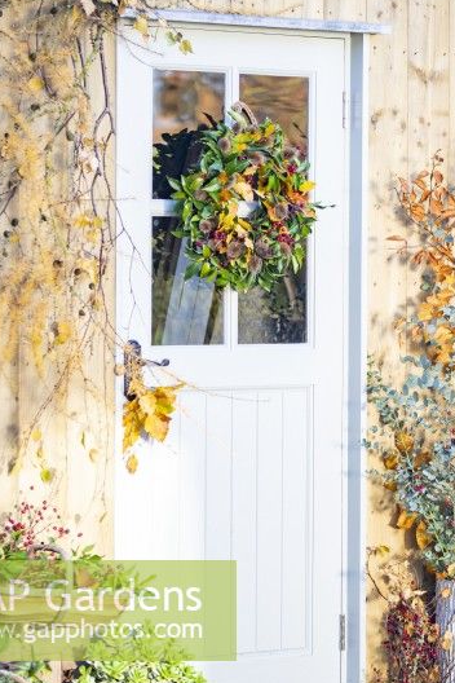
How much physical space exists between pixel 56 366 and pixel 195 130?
950 mm

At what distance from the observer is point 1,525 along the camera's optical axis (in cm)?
773

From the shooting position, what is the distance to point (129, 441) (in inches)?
313

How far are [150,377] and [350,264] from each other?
36.5 inches

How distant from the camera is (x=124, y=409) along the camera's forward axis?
7.98 m

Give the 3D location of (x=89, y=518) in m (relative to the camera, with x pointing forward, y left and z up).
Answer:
(7.92, 0.44, -0.56)

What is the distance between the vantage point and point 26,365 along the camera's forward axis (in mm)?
7787

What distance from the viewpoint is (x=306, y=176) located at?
8400 mm

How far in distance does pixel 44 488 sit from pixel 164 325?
71cm

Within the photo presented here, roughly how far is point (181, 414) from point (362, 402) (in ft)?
2.44

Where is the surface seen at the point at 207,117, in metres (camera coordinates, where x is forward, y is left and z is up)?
(8.20, 0.07, 0.74)

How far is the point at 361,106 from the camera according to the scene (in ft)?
28.0

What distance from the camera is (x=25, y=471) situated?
777cm

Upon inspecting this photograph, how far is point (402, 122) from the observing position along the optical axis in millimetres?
8656

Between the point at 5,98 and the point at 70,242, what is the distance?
1.63 ft

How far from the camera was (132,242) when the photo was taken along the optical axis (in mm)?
8013

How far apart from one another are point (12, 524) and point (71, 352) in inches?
22.6

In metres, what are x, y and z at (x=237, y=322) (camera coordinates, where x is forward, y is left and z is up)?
(8.31, -0.03, 0.06)
